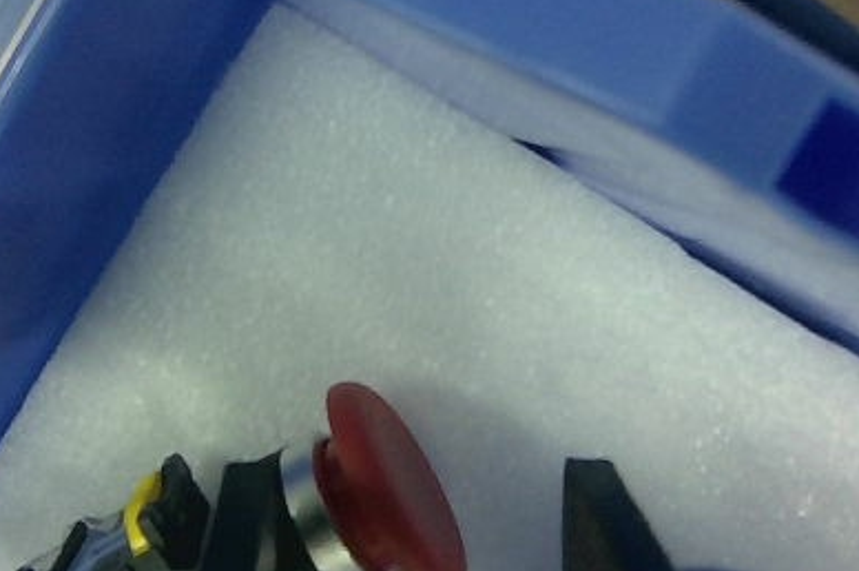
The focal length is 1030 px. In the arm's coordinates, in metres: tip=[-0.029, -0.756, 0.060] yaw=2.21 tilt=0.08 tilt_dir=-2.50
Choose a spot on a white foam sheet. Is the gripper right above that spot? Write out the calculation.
White foam sheet: pixel (342, 229)
Going straight down, the gripper lands at: (415, 521)
Offset right in the picture ≈ -0.011 m
Offset up in the picture ≈ 0.043 m
Picture right, in the arm's axes = (cos(yaw), sin(yaw)) = (cos(2.21), sin(2.21)) = (-0.597, 0.803)
Picture up, in the arm's axes = (-sin(yaw), cos(yaw)) = (-0.803, -0.597)
Move = offset right * picture right + offset up * picture up = -0.011 * (-0.597, 0.803) + 0.043 * (-0.803, -0.597) = (-0.028, -0.035) m
New position = tip + move = (-0.029, -0.756) + (-0.028, -0.035) = (-0.057, -0.791) m
Length of the move = sqrt((-0.028)^2 + (-0.035)^2) = 0.045 m
Lined up (within 0.02 m)? 0.045 >= 0.02, so no
